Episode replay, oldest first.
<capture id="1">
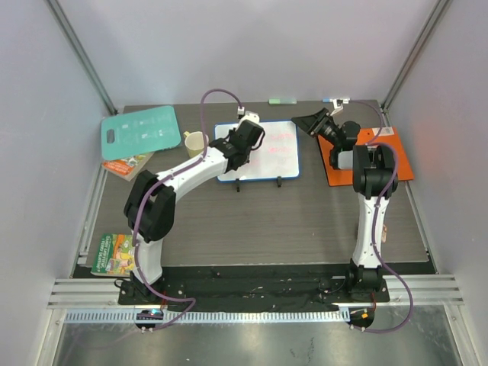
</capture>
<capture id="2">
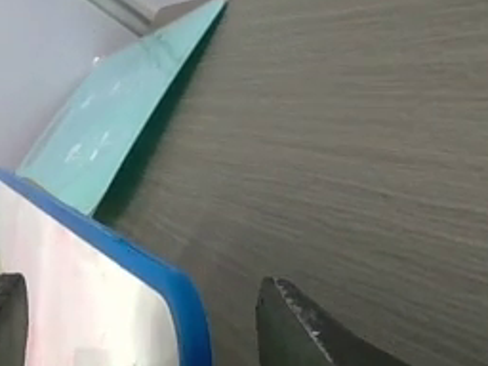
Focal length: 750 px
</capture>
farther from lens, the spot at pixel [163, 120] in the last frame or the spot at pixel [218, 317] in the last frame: The spot at pixel [163, 120] in the last frame
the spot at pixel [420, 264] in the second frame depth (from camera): 293mm
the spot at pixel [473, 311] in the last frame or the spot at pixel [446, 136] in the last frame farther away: The spot at pixel [446, 136] in the last frame
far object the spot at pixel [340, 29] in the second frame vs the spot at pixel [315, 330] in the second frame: The spot at pixel [340, 29] in the second frame
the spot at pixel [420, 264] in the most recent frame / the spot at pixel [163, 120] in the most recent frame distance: 366mm
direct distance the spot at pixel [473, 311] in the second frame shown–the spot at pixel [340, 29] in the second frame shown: 236mm
